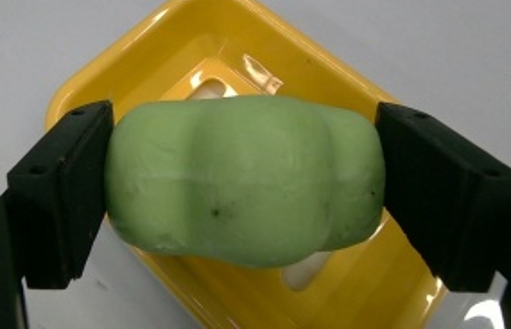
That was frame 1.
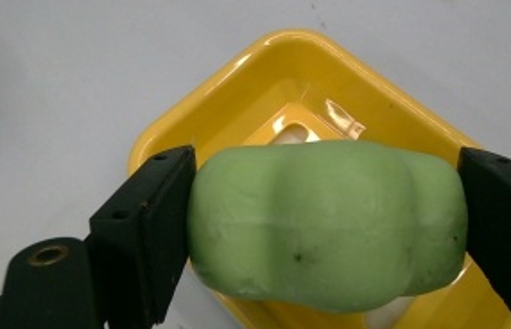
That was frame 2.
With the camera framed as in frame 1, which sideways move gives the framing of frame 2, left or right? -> left
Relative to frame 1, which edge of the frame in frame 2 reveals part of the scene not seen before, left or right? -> left
